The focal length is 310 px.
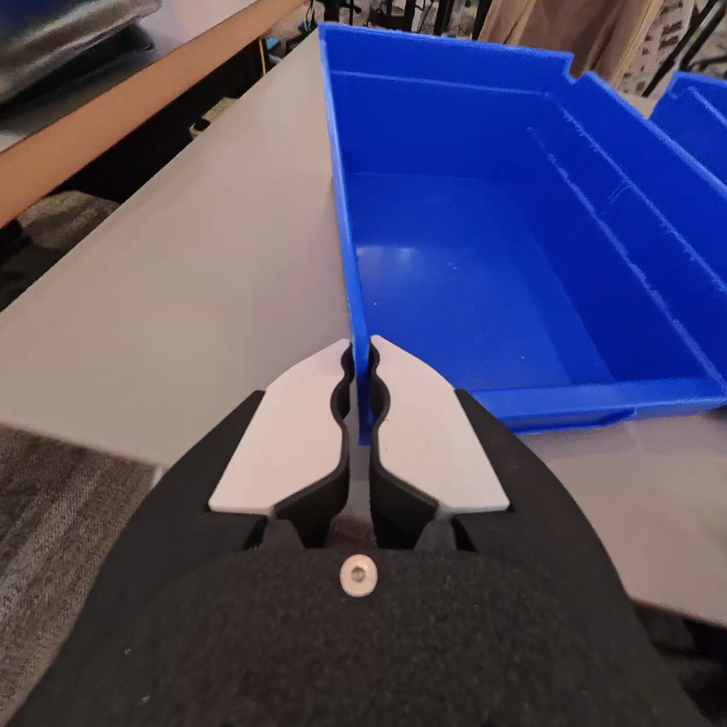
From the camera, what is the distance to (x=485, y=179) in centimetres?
32.6

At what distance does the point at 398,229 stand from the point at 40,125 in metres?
0.27

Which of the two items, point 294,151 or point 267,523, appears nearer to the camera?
point 267,523

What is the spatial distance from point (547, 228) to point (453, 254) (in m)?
0.09

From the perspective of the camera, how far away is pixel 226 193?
0.28 meters

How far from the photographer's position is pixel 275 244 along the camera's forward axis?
25.1cm

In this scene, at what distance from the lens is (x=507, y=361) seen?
0.22m

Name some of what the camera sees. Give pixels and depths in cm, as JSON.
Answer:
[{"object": "grey carpet", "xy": [58, 531], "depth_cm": 73.0}, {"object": "empty blue box", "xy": [337, 157], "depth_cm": 15.7}, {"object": "wooden table", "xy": [119, 100], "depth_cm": 25.8}]

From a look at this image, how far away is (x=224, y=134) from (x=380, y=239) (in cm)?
21.9

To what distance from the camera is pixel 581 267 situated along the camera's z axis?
24.1 cm

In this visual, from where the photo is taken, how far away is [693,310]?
0.574ft

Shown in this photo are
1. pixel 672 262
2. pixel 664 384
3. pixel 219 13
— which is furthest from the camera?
pixel 219 13

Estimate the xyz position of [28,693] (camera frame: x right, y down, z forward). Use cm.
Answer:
(-65.4, 64.3, 59.5)

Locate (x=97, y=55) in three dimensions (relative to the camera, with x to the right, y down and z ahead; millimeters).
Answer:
(-213, -247, 244)

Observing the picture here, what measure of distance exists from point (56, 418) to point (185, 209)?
0.613ft

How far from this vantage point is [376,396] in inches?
4.10

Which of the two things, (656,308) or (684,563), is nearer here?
(684,563)

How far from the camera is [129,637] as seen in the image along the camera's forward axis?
0.04 m
